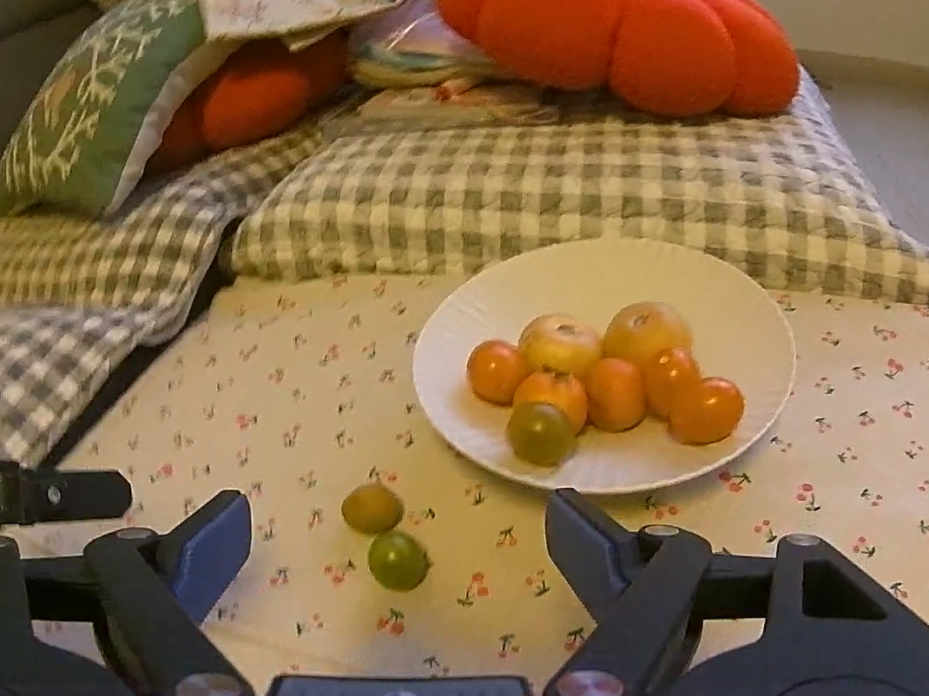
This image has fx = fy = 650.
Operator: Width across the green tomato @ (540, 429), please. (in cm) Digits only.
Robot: 3.3
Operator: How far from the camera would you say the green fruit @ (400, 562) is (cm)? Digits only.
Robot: 29.1
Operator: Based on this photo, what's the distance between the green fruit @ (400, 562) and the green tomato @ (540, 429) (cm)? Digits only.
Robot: 9.0
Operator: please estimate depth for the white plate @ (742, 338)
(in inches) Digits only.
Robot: 12.9
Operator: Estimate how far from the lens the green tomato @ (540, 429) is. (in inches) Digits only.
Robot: 11.4
